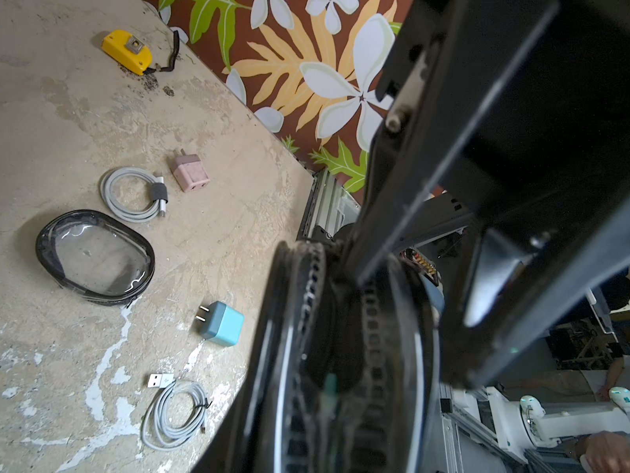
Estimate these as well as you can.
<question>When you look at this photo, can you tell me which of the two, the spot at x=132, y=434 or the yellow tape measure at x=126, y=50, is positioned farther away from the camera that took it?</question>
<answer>The yellow tape measure at x=126, y=50, by depth.</answer>
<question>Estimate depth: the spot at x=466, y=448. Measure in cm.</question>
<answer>The camera is 69.3 centimetres from the spot at x=466, y=448.</answer>
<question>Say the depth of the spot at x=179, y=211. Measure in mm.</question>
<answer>377 millimetres, roughly.</answer>
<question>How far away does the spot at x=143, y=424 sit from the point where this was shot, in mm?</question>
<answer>Roughly 263 millimetres.</answer>
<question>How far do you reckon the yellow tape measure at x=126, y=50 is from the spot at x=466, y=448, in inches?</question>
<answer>They're about 41.8 inches apart.</answer>
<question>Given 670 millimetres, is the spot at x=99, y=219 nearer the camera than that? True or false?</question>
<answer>true</answer>
